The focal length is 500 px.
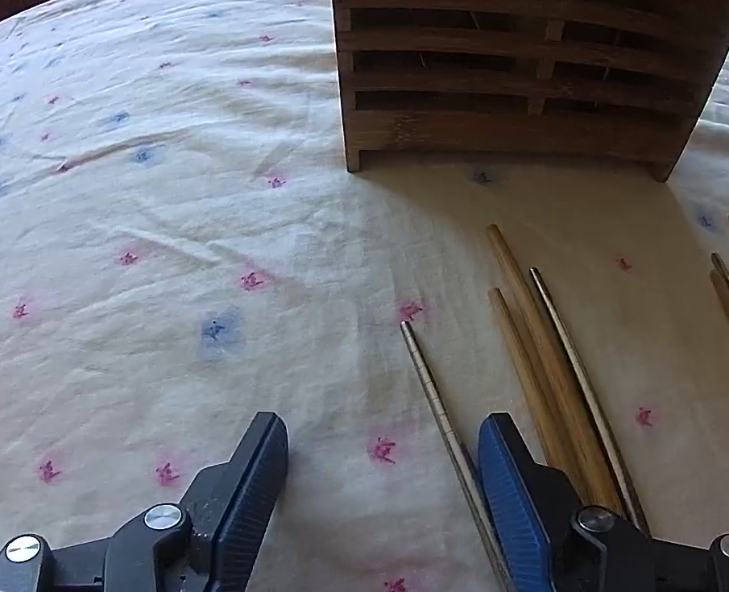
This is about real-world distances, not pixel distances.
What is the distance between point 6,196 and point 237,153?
115mm

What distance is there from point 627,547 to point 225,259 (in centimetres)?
13.9

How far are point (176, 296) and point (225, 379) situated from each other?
0.04m

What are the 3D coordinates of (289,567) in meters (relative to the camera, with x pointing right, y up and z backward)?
(-0.018, -0.064, -0.105)

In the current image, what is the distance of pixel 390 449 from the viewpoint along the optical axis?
0.12 m

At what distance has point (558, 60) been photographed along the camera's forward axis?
14.4 centimetres

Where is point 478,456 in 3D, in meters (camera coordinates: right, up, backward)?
(0.029, -0.041, -0.120)

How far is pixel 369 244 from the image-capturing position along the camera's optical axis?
16.2 cm

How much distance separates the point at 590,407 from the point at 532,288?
4.3 centimetres

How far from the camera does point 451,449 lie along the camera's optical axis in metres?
0.12

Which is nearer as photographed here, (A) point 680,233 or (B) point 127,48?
(A) point 680,233

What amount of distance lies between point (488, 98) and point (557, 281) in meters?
0.07

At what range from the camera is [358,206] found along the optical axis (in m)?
0.17

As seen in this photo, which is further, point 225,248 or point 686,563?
point 225,248

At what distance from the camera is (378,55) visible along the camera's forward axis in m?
0.15

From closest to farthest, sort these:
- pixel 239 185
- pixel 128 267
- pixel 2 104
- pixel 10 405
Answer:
pixel 10 405 < pixel 128 267 < pixel 239 185 < pixel 2 104

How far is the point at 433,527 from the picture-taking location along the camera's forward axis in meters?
0.11

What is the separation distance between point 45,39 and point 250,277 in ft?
1.06

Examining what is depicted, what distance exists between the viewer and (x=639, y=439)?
121mm

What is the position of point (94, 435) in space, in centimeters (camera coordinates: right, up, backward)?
(-7.7, -3.9, -12.3)

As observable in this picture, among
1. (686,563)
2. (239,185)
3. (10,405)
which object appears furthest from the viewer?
(239,185)

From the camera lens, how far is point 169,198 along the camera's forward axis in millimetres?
176

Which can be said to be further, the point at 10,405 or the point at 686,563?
the point at 10,405
